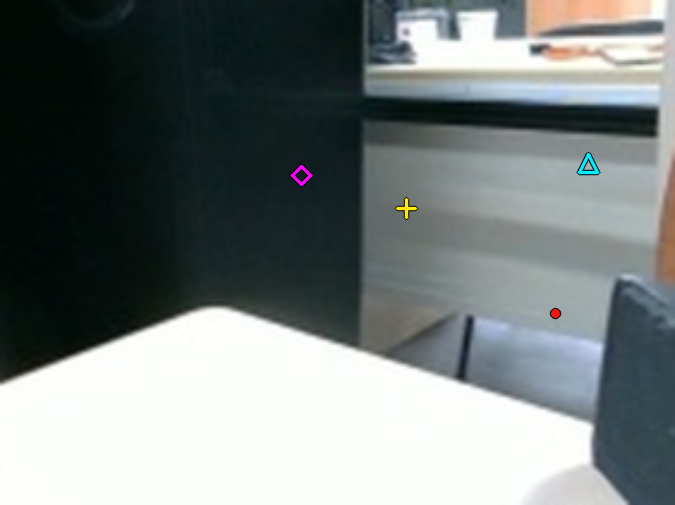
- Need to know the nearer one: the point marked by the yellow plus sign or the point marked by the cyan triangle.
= point marked by the cyan triangle
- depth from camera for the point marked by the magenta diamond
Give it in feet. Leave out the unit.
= 5.1
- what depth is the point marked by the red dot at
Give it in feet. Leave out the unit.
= 5.6
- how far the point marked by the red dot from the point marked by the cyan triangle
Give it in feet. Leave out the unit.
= 1.0
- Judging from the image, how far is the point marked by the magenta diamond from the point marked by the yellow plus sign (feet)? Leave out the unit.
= 1.3
